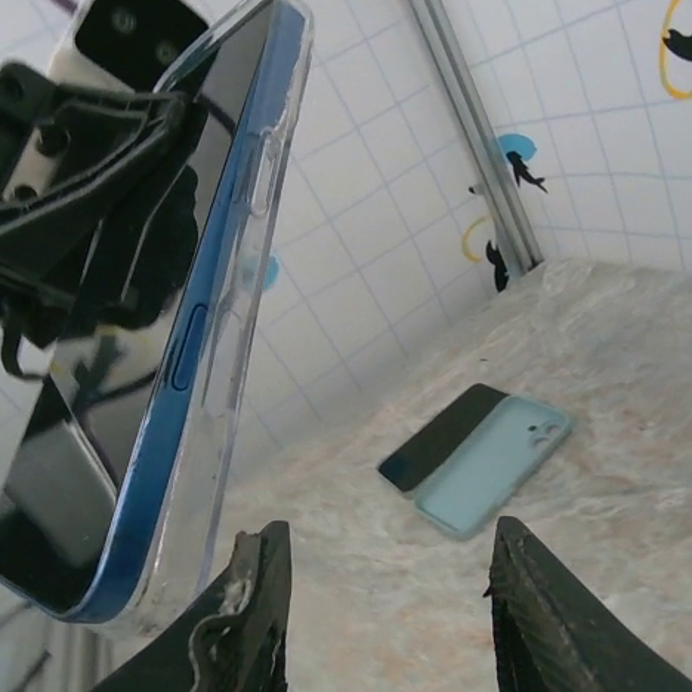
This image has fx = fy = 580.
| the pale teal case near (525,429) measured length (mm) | 153 |
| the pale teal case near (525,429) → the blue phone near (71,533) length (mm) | 468 |
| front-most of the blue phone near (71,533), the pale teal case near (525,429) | blue phone |
